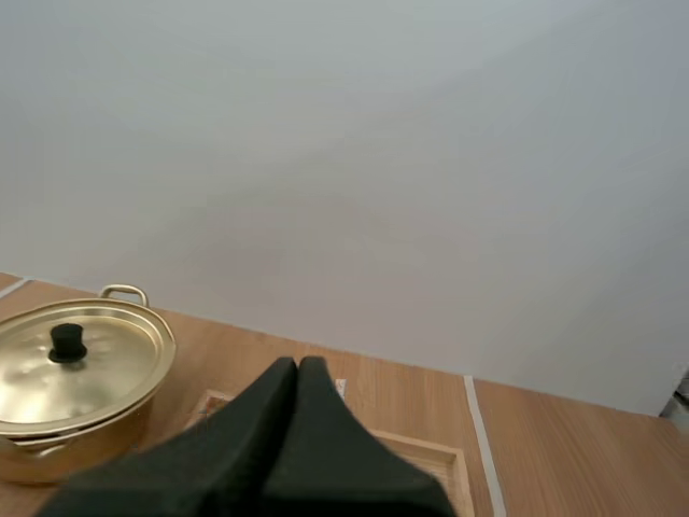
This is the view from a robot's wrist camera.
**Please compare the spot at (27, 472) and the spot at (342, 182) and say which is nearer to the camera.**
spot at (27, 472)

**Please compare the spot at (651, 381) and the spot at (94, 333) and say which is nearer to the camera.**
spot at (94, 333)

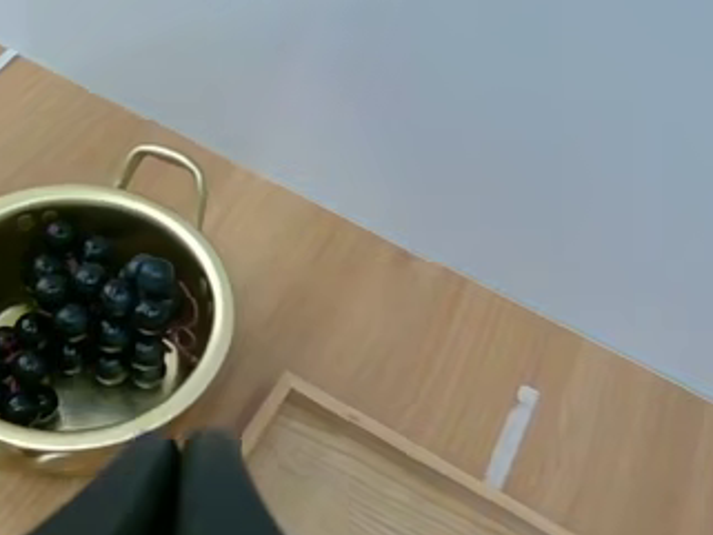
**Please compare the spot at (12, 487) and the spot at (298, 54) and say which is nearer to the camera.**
spot at (12, 487)

